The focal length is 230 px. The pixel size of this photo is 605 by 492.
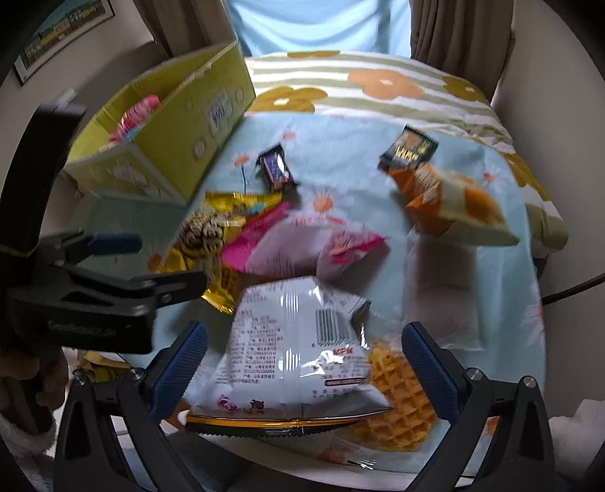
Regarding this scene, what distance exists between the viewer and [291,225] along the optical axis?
0.17 m

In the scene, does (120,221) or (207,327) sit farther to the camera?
(120,221)

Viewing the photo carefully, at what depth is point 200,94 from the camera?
0.20 m

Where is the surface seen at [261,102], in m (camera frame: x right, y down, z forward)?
(-0.138, -0.532, 0.656)

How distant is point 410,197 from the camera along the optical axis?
0.21 m

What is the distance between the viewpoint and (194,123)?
0.21 metres

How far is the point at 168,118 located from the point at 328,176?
186 millimetres

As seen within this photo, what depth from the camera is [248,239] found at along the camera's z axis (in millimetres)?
173

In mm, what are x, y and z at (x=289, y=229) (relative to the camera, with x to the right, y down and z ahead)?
(-10, -22, 174)

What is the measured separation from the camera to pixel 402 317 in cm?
17.5

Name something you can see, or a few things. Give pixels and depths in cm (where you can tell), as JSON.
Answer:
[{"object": "waffle packet", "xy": [397, 413], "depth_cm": 12.4}, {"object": "gold snack packet", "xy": [215, 235], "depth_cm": 16.8}, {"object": "white packet", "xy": [298, 352]}, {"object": "box", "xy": [181, 129], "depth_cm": 19.9}]

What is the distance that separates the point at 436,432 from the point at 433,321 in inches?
3.72

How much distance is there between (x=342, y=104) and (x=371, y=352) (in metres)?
0.70

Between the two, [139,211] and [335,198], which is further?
[139,211]

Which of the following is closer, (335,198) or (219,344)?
(219,344)

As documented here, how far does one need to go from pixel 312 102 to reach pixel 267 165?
0.55 meters

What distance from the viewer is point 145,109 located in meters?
0.27

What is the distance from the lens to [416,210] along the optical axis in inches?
5.75
